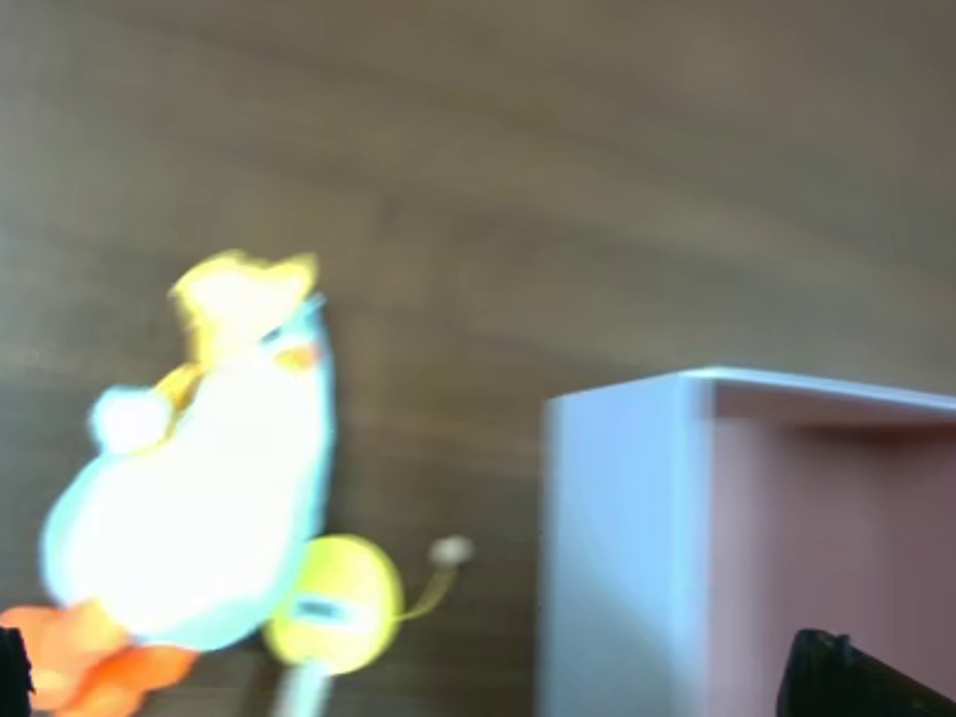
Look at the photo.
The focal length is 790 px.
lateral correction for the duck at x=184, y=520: left
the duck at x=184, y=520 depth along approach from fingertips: 4.4 inches
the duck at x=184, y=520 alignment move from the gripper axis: left: 2.5 inches, down: 2.2 inches
